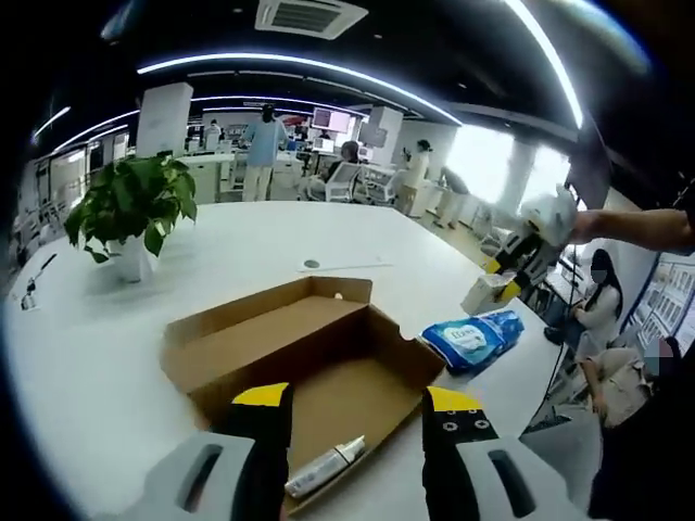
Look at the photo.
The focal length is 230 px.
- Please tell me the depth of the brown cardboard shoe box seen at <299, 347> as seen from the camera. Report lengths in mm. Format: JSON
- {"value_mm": 276}
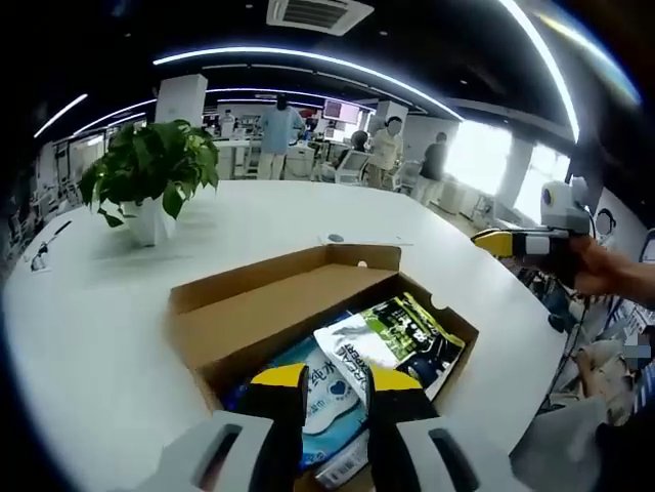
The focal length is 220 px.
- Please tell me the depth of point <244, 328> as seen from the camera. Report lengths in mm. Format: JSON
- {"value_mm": 197}
